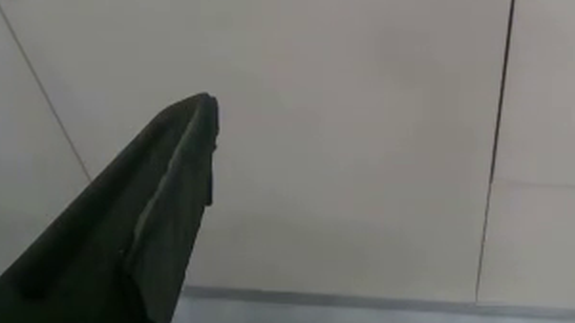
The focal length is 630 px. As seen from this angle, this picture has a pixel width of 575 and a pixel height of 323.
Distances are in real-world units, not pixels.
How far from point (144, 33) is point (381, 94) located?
18.4 cm

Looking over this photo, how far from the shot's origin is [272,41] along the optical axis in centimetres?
47.7

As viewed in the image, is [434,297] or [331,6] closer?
[331,6]

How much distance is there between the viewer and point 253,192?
62.1 centimetres

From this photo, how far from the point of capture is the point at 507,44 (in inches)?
17.23

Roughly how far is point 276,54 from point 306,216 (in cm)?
20.4

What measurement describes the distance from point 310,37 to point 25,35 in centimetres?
22.0

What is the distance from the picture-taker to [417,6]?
1.399ft

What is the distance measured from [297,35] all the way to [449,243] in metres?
0.280

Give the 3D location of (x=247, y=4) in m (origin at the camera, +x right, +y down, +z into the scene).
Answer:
(-0.027, -0.112, 0.458)

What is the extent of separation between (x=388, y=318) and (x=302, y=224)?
235 mm

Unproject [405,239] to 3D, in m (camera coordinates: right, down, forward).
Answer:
(0.120, 0.079, 0.631)

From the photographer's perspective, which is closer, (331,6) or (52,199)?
(331,6)

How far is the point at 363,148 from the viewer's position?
54.3 centimetres

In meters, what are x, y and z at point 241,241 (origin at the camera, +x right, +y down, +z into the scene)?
(-0.044, 0.084, 0.693)

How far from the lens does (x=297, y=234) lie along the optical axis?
663mm

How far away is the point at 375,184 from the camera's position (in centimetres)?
57.8

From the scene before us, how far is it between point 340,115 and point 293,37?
0.274ft

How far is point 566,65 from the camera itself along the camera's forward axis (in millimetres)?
435

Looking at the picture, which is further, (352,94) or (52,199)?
(52,199)

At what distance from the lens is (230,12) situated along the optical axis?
46.6 centimetres
